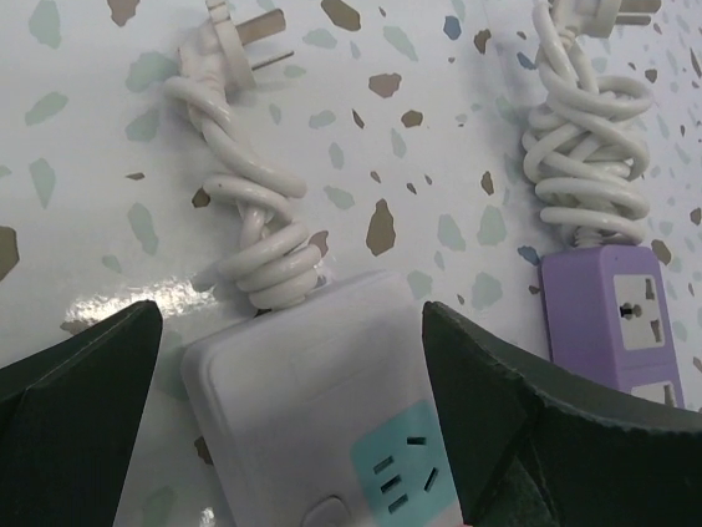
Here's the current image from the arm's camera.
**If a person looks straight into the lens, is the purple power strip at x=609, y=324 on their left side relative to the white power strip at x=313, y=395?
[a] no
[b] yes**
[b] yes

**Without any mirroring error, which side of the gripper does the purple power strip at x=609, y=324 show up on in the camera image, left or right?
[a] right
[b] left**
[a] right

